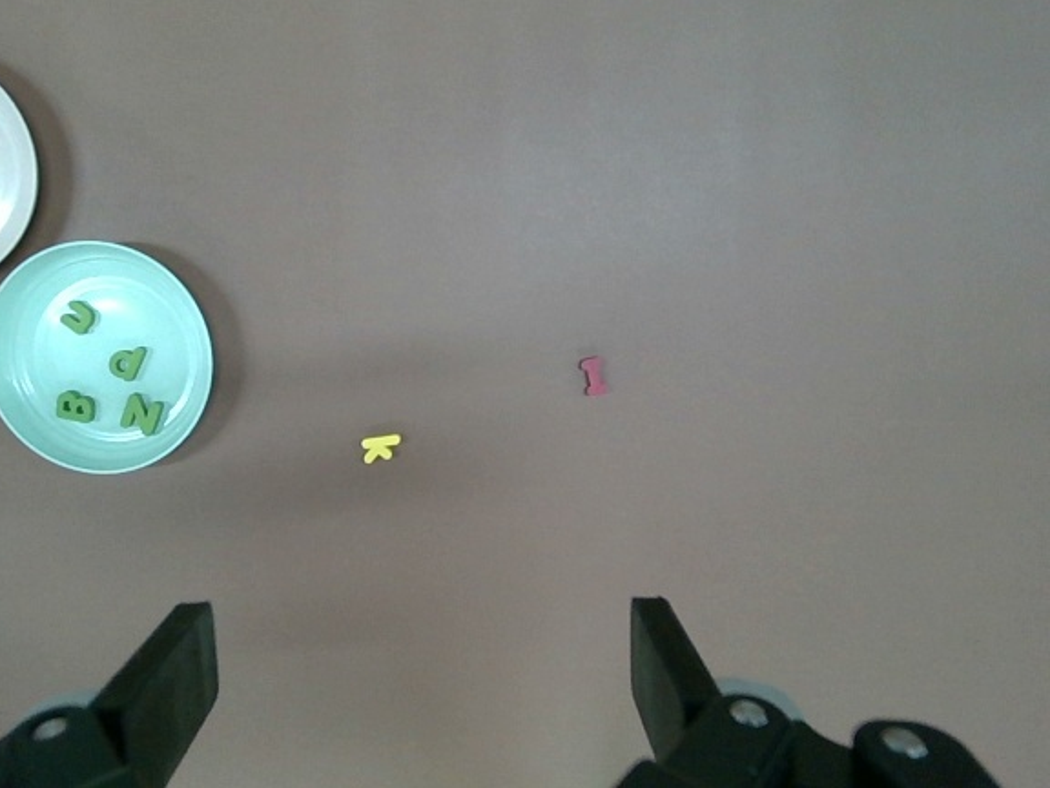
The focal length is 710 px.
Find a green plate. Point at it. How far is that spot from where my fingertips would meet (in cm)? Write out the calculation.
Where the fingertips would meet: pixel (424, 610), depth ≈ 16.4 cm
Green plate: pixel (95, 342), depth ≈ 60.8 cm
Forward = object depth - fingertip depth = 60.8 - 16.4 = 44.4 cm
Right of the fingertips ≈ -31.4 cm
Down from the fingertips ≈ -6.9 cm
Straight-line distance = √(forward² + right² + down²) = √(44.4² + (-31.4)² + (-6.9)²) = 54.8 cm
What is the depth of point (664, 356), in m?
0.607
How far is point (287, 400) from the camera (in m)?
0.618
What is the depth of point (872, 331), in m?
0.601
